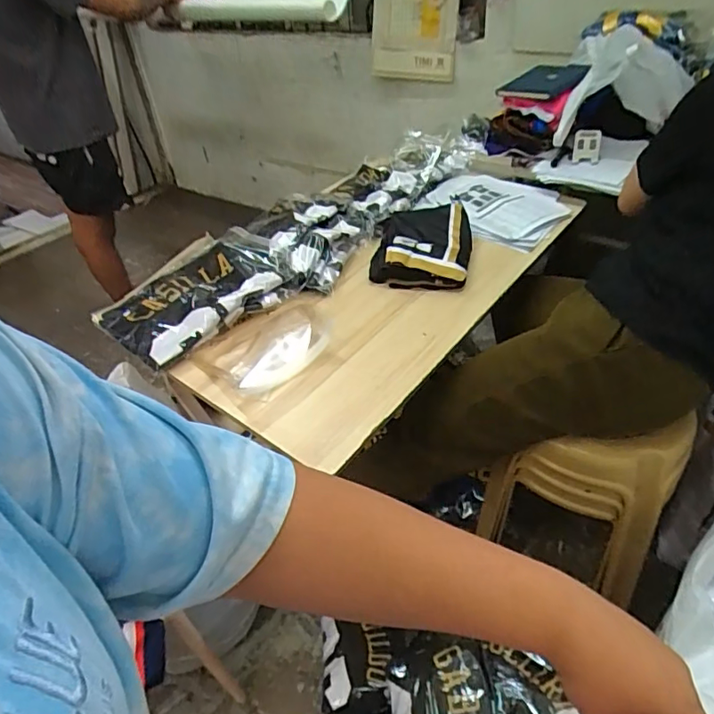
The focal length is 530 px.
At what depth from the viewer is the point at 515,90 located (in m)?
1.269

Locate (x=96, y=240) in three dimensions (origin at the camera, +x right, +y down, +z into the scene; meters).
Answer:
(-0.915, -0.408, 1.862)

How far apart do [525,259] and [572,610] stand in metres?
0.909

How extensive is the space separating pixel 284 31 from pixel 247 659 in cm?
223.9

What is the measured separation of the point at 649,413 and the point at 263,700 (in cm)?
96.1

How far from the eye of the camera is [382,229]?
121.1 cm

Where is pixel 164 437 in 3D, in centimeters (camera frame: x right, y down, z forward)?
(-10.3, 4.3, 28.3)

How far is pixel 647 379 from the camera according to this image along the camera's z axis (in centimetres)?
80.0

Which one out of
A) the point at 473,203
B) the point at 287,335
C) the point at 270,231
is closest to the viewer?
the point at 287,335

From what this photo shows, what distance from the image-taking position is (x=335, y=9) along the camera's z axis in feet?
4.700

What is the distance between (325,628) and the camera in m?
1.151

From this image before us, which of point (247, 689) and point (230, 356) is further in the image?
point (247, 689)

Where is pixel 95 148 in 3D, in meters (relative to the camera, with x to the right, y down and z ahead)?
(-0.839, -0.670, 1.700)

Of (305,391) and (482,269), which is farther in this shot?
(482,269)

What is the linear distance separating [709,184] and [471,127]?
70.3cm

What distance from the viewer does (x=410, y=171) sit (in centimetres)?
130.0

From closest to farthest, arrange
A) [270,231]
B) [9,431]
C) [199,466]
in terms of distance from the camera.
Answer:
[9,431], [199,466], [270,231]

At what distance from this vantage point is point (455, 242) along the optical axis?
109.0cm

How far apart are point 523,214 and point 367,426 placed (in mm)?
721

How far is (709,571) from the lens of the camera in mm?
818

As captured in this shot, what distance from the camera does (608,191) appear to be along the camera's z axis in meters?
1.207

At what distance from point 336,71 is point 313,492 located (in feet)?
7.106

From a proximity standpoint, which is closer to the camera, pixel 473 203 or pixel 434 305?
pixel 434 305
